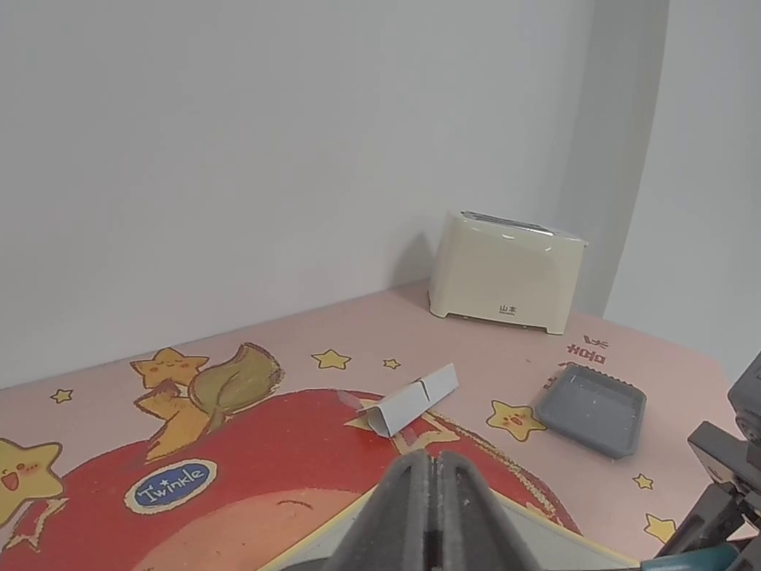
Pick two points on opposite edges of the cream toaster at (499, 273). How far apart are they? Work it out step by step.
True span ≈ 22.6 cm
Edge pixels: (436, 260), (575, 289)
Apparent span = √((575 - 436)² + (289 - 260)²) = 142 px
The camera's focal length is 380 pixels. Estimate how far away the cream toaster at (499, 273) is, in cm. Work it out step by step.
Depth = focal length × true span / apparent span = 380 × 22.6 / 142 = 60.5 cm
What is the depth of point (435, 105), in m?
0.623
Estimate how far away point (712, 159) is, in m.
1.057
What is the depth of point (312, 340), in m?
0.432
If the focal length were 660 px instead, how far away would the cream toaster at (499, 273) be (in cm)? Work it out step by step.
Depth = focal length × true span / apparent span = 660 × 22.6 / 142 = 105.0 cm
